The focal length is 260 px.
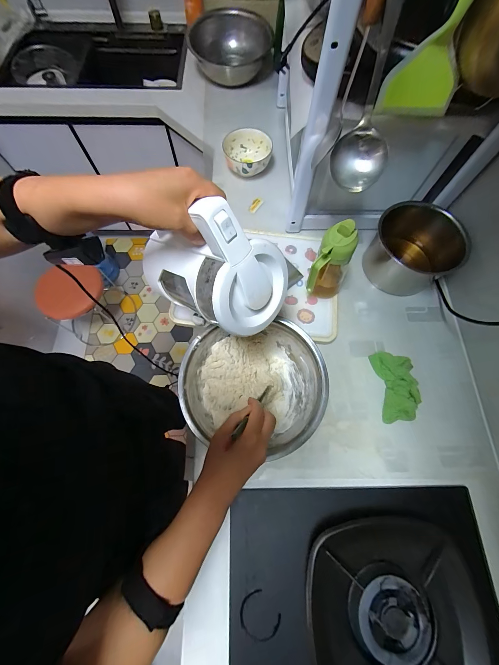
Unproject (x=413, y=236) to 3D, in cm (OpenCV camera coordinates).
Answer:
(39.6, -23.3, 63.3)

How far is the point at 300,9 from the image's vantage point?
2.135ft

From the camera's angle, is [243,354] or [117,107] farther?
[117,107]

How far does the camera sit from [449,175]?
583mm

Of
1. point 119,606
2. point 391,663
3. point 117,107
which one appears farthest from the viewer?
point 117,107

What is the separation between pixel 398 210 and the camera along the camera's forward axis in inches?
24.11

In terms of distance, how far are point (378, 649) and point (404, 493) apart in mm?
221

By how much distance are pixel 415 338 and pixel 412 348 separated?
0.026 meters

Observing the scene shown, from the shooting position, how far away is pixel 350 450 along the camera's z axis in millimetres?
521

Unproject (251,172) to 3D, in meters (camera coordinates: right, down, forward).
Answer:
(0.004, -0.450, 0.736)

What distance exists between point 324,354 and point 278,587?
426 millimetres

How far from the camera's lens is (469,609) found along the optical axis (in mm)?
406

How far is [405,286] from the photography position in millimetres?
644

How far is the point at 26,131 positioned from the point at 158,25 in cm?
64.3

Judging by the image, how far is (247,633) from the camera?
16.58 inches

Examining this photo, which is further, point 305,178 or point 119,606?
point 305,178

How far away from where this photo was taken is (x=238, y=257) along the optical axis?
0.310 m

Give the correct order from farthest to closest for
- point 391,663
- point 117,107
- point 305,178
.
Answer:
point 117,107 → point 305,178 → point 391,663

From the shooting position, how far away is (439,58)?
37.9 centimetres

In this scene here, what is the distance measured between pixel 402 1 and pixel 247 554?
0.831m

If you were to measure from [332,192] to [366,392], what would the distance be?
1.571 feet

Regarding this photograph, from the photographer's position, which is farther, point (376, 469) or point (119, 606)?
point (376, 469)

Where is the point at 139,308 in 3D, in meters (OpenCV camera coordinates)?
(-0.607, -0.133, 1.448)
